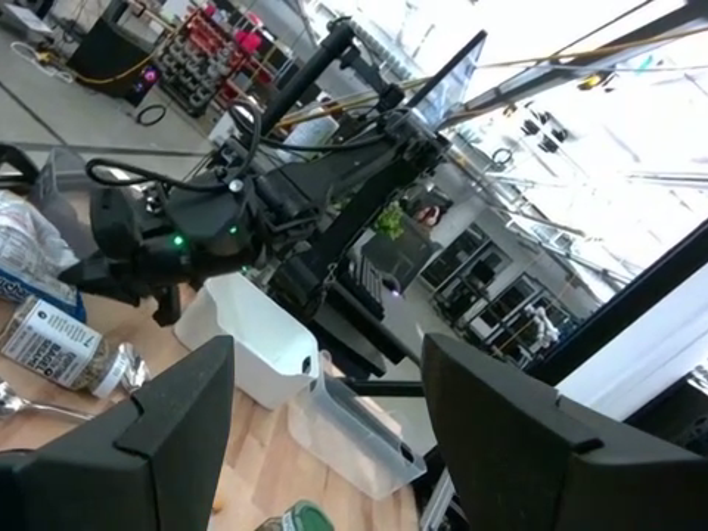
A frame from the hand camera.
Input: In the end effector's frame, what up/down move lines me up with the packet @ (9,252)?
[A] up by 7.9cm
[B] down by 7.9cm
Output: [B] down by 7.9cm
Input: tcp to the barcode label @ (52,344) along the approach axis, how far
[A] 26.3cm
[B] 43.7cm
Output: [A] 26.3cm
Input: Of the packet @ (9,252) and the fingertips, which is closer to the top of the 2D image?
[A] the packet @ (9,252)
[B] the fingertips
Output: [A] the packet @ (9,252)
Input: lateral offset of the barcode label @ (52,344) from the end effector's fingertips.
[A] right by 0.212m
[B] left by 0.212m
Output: [B] left by 0.212m
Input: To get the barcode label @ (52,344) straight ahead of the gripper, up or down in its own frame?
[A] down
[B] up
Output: [A] down
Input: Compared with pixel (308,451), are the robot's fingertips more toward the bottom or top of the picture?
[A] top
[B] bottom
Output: [A] top
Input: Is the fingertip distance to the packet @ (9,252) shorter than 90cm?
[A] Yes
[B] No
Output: [A] Yes
